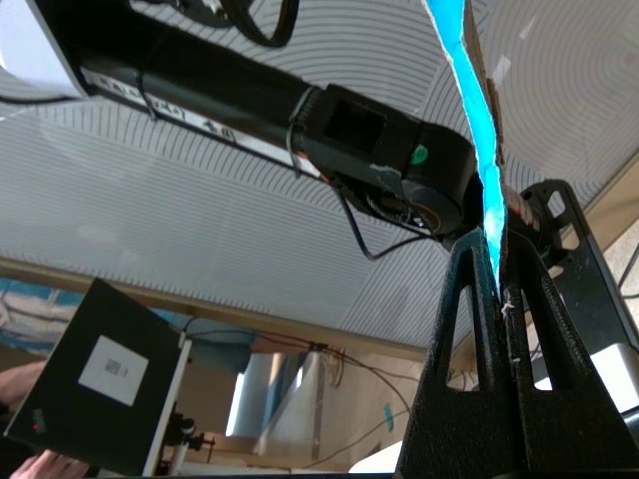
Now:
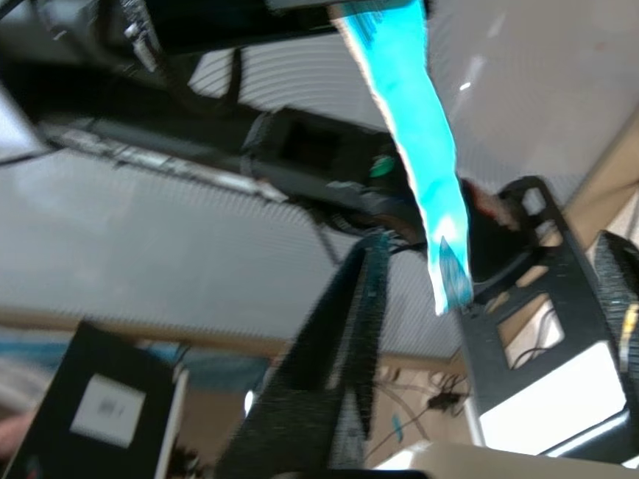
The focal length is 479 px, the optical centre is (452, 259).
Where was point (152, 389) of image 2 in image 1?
[155, 355]
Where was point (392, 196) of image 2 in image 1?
[427, 186]
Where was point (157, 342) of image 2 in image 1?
[164, 308]
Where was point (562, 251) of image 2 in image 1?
[580, 254]
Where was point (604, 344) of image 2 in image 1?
[618, 347]
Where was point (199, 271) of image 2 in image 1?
[213, 242]
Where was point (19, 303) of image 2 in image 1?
[34, 257]
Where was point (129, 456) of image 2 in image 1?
[130, 417]
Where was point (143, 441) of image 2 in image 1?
[144, 404]
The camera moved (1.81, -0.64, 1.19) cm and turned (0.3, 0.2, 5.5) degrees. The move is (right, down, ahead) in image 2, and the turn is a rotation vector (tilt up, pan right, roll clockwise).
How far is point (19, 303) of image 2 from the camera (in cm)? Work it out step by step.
Same point in image 1: (34, 257)
Lens distortion: too large to triangulate
Depth ~ 98.0 cm
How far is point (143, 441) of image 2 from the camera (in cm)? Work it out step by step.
Same point in image 1: (144, 404)
Lens distortion: small
Corrected for the turn = (144, 404) rotated by (-0.3, -0.2, -5.5) degrees = (157, 436)
Parallax in x = 157 - 143 = 14 px
Pixels from centre = 157 - 452 = -295 px
Depth = (focal length * move right - pixels from centre * move ahead) / parallax = (479 * 1.81 - (-295) * 1.19) / 14 = (866.99 - (-351.05)) / 14 = 1218.04 / 14 = 87.0 cm
